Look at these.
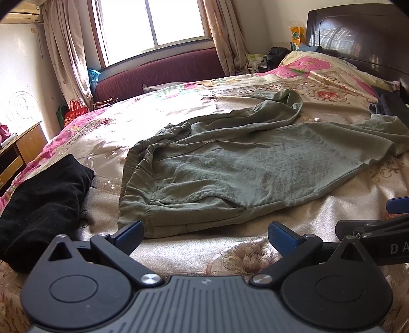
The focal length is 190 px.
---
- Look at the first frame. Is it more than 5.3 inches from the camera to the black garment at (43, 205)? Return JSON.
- {"estimate": true}
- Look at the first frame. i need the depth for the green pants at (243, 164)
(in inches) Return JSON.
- {"estimate_in": 11.2}
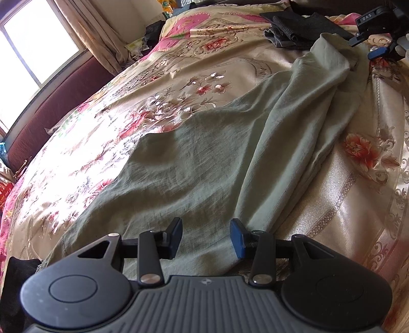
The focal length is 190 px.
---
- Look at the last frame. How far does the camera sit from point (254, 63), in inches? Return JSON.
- {"estimate_in": 14.2}
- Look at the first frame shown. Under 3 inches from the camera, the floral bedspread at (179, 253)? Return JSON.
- {"estimate": false}
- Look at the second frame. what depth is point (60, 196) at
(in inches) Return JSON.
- {"estimate_in": 13.8}
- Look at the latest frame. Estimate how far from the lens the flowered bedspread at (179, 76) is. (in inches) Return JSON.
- {"estimate_in": 19.1}
